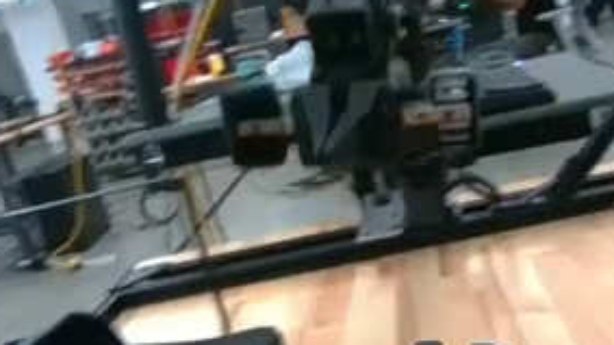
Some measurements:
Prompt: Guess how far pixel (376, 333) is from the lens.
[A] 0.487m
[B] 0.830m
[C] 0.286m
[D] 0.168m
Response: [A] 0.487m

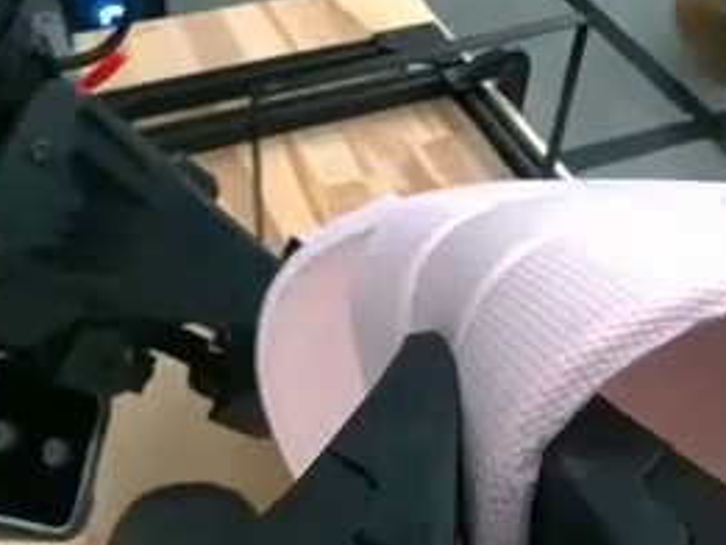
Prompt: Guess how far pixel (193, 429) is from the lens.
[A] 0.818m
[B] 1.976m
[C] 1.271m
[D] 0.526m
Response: [D] 0.526m

